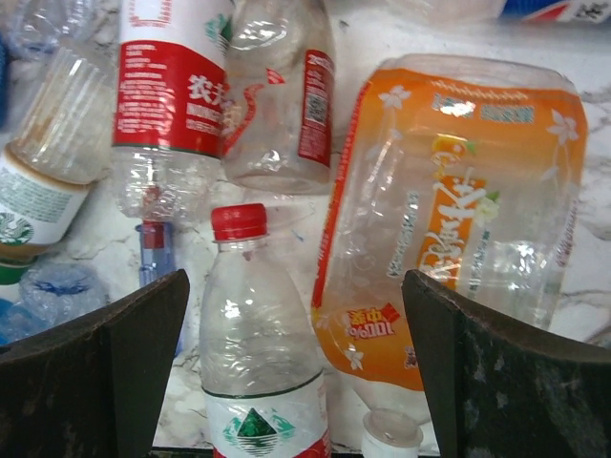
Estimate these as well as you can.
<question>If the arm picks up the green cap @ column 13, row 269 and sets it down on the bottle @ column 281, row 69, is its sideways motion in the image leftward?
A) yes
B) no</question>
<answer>B</answer>
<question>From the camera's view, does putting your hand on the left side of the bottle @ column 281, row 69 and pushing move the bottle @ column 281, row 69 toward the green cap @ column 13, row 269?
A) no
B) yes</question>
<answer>A</answer>
